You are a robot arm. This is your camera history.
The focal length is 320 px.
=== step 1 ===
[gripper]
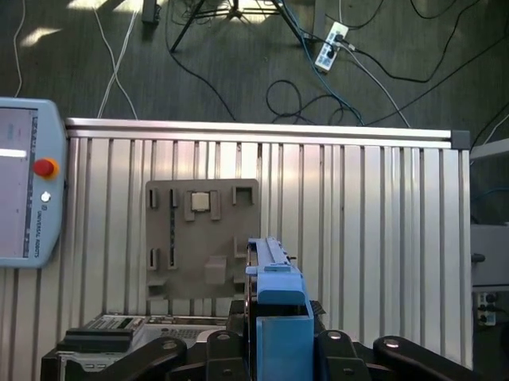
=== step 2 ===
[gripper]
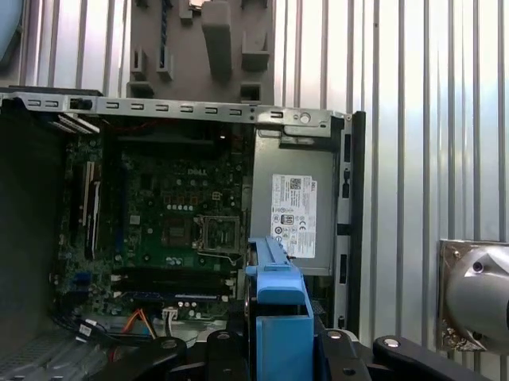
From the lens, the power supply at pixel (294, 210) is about 29.8 cm away.
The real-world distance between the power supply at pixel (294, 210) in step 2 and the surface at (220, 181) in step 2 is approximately 16.5 cm.
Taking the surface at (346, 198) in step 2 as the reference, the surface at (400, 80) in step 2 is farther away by 18.8 cm.
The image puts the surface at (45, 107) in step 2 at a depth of 27.7 cm.
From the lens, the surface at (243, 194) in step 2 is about 43.7 cm away.
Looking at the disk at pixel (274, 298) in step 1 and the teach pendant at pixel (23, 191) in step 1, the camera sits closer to the disk.
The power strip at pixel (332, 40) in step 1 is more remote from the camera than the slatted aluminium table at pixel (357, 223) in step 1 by 86.8 cm.
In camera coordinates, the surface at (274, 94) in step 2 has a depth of 46.7 cm.
